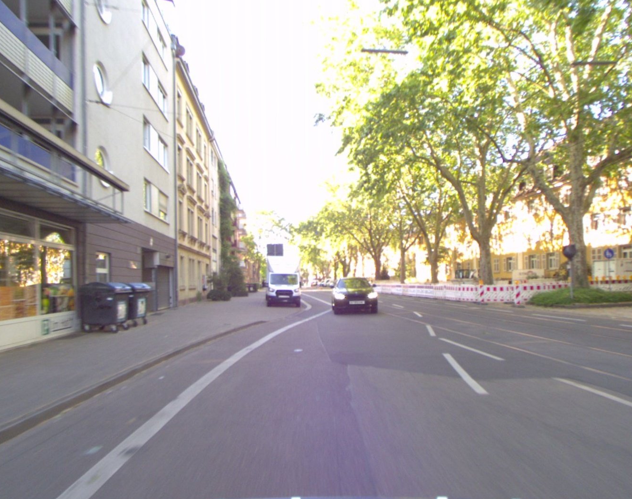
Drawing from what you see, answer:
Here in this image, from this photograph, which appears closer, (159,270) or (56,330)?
(56,330)

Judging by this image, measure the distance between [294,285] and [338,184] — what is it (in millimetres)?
33794

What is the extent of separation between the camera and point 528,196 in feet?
156

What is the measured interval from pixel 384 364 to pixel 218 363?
340cm

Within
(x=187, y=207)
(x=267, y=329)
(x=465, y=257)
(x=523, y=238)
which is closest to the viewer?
(x=267, y=329)

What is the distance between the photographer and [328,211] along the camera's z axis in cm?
6301

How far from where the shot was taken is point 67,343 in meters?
10.5

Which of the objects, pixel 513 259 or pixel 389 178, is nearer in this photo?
pixel 389 178

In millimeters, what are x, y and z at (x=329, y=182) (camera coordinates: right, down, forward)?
(1496, -8852, 59286)

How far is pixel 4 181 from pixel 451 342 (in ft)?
32.8

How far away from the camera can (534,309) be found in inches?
900

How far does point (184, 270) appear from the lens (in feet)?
87.1

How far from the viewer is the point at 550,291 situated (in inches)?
1034

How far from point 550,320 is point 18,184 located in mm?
16811

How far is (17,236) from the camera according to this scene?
10695 mm

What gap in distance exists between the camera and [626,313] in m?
19.7

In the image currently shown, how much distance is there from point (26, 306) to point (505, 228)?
51657mm

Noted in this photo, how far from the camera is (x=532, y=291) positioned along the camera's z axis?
86.1ft

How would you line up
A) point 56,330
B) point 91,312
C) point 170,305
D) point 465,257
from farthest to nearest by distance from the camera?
point 465,257
point 170,305
point 91,312
point 56,330

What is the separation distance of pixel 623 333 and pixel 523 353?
17.4ft

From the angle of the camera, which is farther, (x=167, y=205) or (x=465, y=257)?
(x=465, y=257)

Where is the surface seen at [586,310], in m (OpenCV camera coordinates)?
(12.68, 2.95, 20.93)

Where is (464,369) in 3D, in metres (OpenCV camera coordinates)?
(2.63, 2.18, 7.77)
